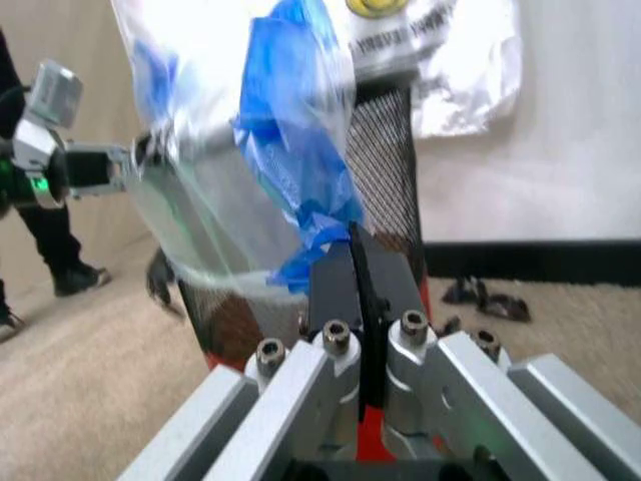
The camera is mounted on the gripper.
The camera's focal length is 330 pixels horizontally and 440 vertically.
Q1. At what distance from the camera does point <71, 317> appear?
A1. Around 106.7 centimeters.

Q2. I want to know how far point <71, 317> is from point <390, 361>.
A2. Around 129.5 centimeters.

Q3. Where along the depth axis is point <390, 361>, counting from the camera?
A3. Around 9.2 centimeters.

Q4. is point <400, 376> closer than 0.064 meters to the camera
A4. No.

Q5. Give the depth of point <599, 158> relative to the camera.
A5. Around 38.3 centimeters.

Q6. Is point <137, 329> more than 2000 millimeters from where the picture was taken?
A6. No.

